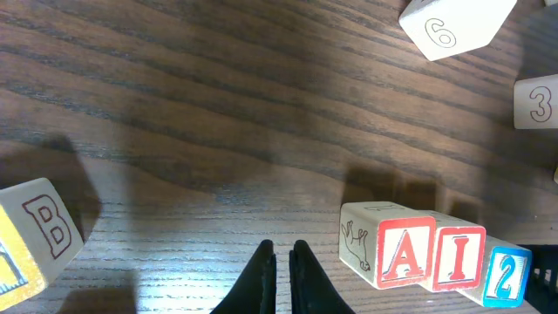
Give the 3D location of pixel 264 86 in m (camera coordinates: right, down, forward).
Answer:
(-0.007, -0.031, 0.123)

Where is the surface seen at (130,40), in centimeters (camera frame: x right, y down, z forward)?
(-5.7, -4.4, 10.5)

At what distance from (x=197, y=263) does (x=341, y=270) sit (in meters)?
0.071

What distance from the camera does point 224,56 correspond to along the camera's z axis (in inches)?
4.59

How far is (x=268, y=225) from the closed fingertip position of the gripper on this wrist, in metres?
0.034

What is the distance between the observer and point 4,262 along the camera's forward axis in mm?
74

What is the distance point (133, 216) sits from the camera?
0.111 m

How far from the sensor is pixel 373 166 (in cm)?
14.4

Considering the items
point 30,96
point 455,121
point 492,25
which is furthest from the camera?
point 455,121

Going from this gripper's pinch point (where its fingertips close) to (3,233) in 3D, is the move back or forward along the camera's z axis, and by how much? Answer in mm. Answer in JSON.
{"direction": "back", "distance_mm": 22}

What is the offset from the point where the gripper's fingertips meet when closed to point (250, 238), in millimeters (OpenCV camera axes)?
(-13, 2, 31)

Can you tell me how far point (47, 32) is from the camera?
0.319ft

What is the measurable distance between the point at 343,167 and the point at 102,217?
0.105 meters

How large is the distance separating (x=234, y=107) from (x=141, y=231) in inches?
2.45

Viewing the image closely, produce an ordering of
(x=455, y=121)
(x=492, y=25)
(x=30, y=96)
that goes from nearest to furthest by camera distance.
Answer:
(x=30, y=96) → (x=492, y=25) → (x=455, y=121)

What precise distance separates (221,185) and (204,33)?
2.45 inches

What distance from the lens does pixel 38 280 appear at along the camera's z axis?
0.077m

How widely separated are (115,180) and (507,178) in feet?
0.713

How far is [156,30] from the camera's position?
10.8cm

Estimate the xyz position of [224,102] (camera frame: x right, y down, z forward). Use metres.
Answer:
(-0.024, -0.023, 0.118)

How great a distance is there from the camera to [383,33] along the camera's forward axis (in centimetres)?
14.0

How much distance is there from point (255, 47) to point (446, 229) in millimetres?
115

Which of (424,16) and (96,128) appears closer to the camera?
(96,128)

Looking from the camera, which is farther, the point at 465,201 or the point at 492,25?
the point at 465,201

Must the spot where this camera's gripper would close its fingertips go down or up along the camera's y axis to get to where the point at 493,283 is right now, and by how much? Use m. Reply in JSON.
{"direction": "down", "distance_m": 0.027}

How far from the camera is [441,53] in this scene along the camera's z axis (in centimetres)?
14.1
